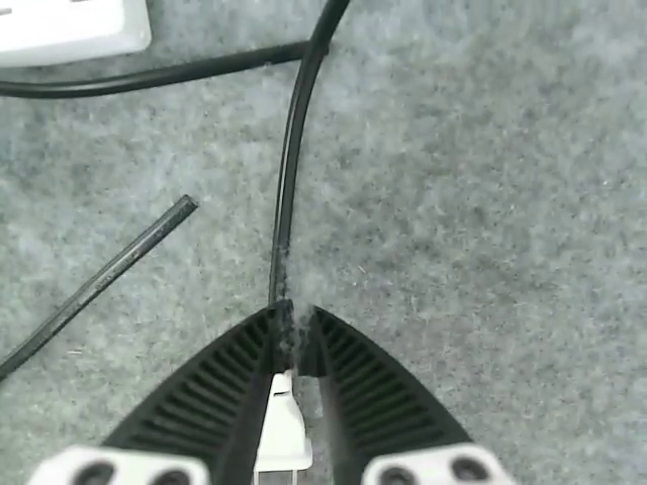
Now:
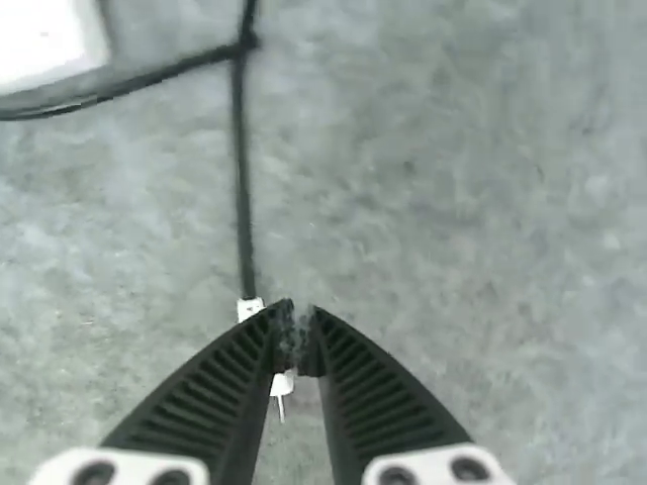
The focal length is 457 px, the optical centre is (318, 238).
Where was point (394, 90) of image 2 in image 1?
[474, 120]
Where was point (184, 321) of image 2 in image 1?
hidden
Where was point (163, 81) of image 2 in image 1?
[210, 77]
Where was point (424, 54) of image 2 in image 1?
[512, 84]
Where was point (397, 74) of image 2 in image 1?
[480, 103]
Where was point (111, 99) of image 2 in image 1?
[145, 90]
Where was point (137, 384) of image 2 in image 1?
hidden
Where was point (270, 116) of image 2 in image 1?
[329, 133]
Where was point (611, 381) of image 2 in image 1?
out of view
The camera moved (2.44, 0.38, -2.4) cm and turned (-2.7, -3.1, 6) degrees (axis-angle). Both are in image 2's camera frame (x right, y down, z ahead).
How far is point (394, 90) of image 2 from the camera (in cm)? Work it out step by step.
Match in image 1: (474, 120)
Lens distortion: small
Corrected for the turn = (474, 120) rotated by (2.7, 3.1, -6) degrees = (490, 77)
Parallax in x = 490 − 394 = 96 px
Pixels from centre = 490 − 318 = 172 px
Depth = (focal length × move right − pixels from centre × move ahead) / parallax = (457 × 2.44 − 172 × (-2.4)) / 96 = (1115.08 − (-412.8)) / 96 = 1527.88 / 96 = 15.9 cm
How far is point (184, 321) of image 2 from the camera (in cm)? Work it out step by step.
Match in image 1: hidden, so can't triangulate
Depth ≈ 18.3 cm
